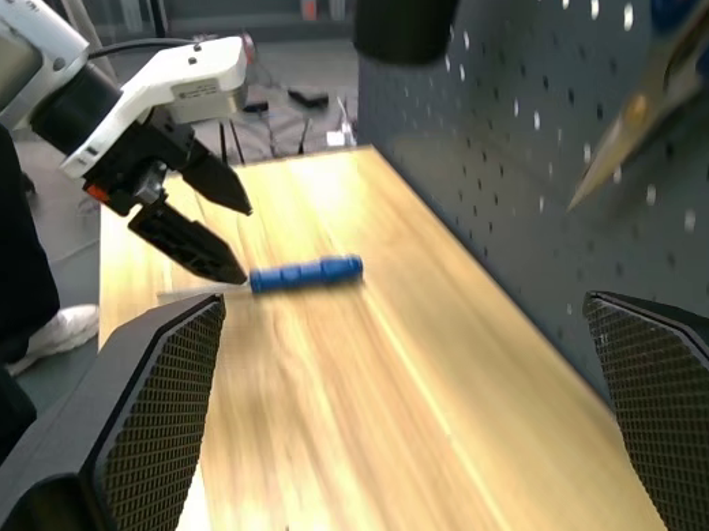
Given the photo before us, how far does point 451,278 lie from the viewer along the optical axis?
43.5 centimetres

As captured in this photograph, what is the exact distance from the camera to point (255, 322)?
1.288 feet

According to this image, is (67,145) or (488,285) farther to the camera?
(488,285)

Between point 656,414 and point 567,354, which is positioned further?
point 567,354

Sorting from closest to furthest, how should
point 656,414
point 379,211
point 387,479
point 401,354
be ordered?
point 656,414 → point 387,479 → point 401,354 → point 379,211

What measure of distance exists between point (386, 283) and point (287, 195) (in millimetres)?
163

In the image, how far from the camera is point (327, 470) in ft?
1.002

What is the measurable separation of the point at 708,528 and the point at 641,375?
23mm

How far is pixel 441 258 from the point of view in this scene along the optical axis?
17.87 inches

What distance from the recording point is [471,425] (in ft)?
1.089

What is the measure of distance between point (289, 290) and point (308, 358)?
2.78 inches

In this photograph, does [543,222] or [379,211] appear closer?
[543,222]

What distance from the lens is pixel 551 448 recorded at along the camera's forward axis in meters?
0.319

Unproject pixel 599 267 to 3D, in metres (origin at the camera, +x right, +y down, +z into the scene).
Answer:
(0.164, 0.001, 0.359)

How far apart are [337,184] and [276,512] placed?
0.340 metres

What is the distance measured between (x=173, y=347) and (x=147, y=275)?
0.385 m

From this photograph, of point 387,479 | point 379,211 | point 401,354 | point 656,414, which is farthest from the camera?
point 379,211

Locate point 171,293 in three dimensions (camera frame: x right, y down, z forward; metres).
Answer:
(-0.145, 0.022, 0.422)

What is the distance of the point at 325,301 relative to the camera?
1.357 ft

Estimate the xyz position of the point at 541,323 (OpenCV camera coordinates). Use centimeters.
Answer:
(15.2, 4.7, 43.5)

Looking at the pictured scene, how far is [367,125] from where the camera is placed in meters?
0.681

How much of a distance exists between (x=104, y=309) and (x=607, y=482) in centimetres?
36.0

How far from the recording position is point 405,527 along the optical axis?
28.0cm
